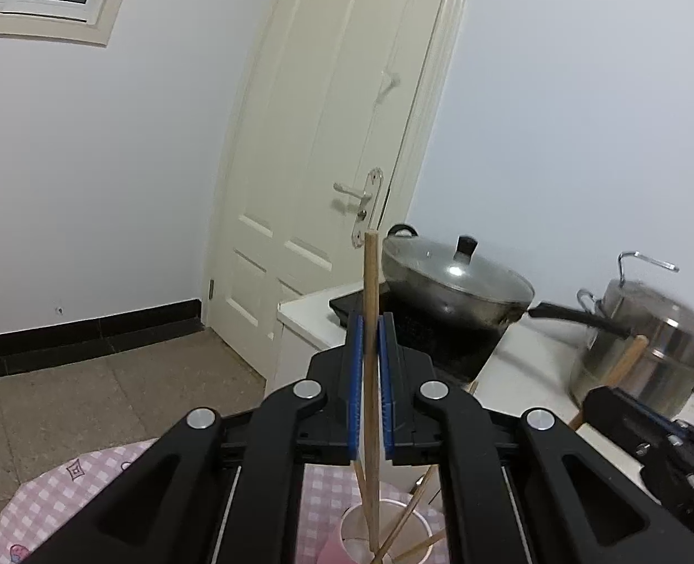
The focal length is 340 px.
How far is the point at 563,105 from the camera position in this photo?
647mm

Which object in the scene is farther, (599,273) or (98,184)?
(98,184)

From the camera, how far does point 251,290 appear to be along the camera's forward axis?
1478mm

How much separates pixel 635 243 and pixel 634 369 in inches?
15.17

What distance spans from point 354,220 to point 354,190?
10.3cm

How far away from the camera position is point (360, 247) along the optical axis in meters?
1.085

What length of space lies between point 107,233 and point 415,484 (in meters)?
1.437

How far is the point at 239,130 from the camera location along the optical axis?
1.379 meters

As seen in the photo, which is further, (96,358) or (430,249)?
(96,358)

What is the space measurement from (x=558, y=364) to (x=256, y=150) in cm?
131.2

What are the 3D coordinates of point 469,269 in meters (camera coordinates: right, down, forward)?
(0.237, -0.022, 0.637)

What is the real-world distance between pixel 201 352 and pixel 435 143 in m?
1.386

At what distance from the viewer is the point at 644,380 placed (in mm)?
383

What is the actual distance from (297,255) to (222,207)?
53.8 cm

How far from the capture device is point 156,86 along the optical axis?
108.0cm

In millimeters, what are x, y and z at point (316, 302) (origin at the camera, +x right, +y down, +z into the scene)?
(-61, 40, 684)

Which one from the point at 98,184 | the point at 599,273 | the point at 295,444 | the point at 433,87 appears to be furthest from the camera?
the point at 98,184

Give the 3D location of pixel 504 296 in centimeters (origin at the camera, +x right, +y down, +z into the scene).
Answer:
(27.3, 3.1, 55.8)

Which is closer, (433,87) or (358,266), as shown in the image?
(433,87)

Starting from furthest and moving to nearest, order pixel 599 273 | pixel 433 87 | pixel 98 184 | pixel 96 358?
pixel 96 358 → pixel 98 184 → pixel 433 87 → pixel 599 273

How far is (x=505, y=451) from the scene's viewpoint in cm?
6.7

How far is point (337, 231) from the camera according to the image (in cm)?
113.5

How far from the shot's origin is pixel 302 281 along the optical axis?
50.15 inches
